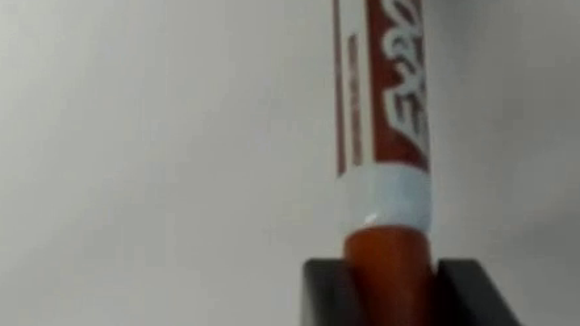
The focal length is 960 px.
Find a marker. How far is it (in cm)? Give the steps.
Position in the image: (380, 113)
Endpoints: (336, 110), (427, 106)
Size in the image = sqrt((427 - 336)^2 + (110 - 106)^2) = 91 px
True size ≈ 1.7 cm
Depth = focal length * true size / size in the image = 960 * 1.7 / 91 = 17.9 cm
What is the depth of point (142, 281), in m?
0.25
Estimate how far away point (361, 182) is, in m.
0.18
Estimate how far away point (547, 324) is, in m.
0.24
